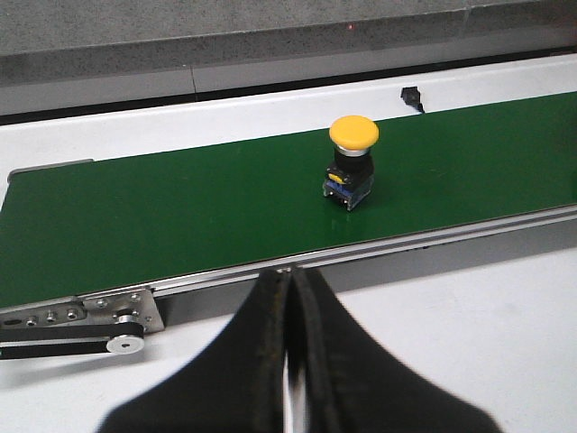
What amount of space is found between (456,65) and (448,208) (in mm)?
363

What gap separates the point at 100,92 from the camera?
58.1cm

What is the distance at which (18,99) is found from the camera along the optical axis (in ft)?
1.86

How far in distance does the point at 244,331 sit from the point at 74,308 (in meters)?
0.29

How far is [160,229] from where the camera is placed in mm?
371

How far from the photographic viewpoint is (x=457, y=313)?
390 mm

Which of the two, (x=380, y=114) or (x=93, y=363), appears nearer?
(x=93, y=363)

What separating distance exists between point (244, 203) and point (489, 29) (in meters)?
0.46

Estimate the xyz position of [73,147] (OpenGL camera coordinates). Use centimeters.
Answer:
(-26.4, 6.0, -54.6)

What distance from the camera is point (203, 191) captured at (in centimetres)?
40.0

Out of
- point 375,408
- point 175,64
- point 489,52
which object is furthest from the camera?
point 489,52

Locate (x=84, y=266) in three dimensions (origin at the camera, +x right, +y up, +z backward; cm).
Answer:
(-16.0, -5.5, -34.8)

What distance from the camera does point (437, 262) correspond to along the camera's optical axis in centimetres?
42.8

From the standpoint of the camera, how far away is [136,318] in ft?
1.16

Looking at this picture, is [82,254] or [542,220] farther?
[542,220]

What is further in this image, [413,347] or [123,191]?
[123,191]

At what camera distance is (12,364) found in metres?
0.36

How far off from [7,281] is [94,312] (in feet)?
0.23

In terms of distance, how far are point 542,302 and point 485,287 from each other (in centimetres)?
4.8

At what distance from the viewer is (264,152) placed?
43.5 cm

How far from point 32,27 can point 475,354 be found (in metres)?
0.61

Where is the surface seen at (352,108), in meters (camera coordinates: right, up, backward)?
(0.084, 0.118, -0.596)

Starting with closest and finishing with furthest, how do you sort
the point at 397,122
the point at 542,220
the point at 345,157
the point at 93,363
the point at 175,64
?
the point at 345,157 < the point at 93,363 < the point at 542,220 < the point at 397,122 < the point at 175,64
